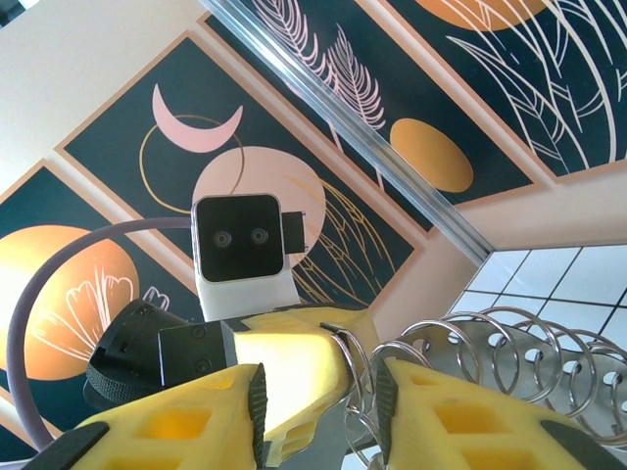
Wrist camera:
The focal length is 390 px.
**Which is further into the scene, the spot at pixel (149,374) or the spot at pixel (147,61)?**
The spot at pixel (147,61), I'd say.

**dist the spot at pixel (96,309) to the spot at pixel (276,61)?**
56.1 centimeters

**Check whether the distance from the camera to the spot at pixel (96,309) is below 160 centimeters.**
yes

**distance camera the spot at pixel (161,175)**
70.1 centimeters from the camera.

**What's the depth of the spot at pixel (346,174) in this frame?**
77.9 centimeters or so.

